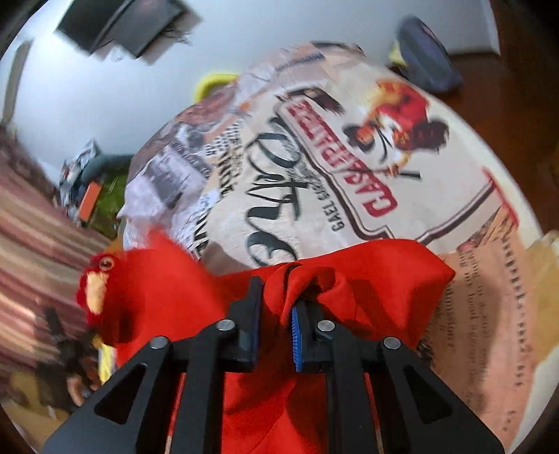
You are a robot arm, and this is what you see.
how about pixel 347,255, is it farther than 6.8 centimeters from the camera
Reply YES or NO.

YES

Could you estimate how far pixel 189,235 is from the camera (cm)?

35.6 centimeters from the camera.

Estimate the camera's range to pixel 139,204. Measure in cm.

50.3 centimeters or so.

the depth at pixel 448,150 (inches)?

Around 7.0 inches.

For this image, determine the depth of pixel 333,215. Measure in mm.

206 millimeters, roughly.

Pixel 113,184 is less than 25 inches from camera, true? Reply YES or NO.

NO

